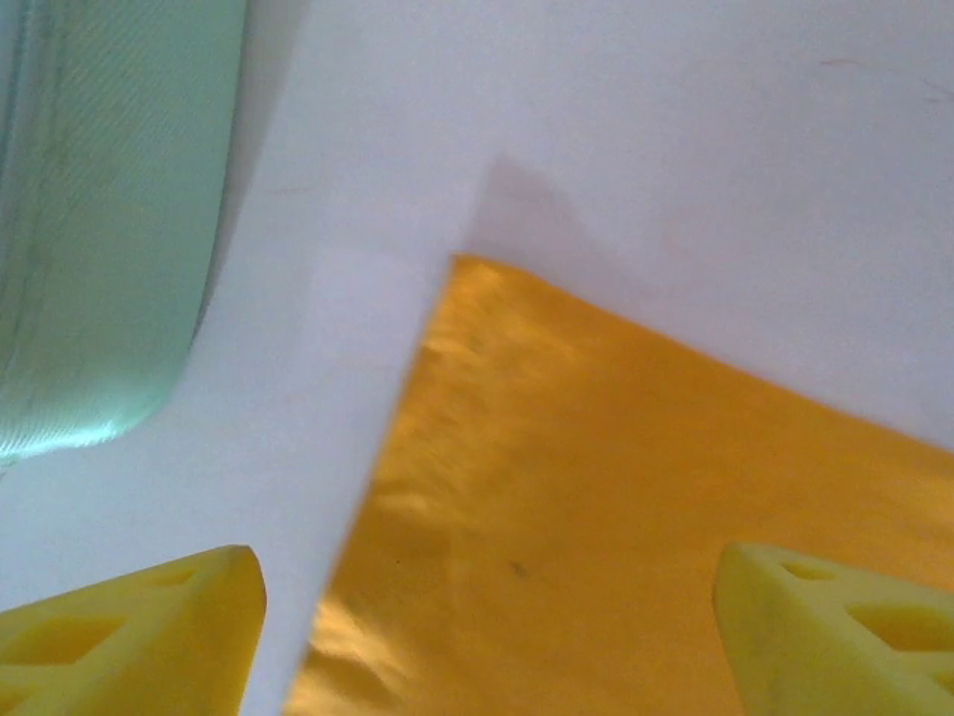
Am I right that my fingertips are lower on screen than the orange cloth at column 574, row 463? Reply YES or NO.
YES
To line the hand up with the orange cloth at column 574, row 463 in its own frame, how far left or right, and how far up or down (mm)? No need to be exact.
right 26mm, down 31mm
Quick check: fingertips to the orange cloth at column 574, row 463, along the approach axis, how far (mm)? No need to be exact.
73mm
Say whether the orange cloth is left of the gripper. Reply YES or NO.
NO
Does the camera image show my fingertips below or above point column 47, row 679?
above
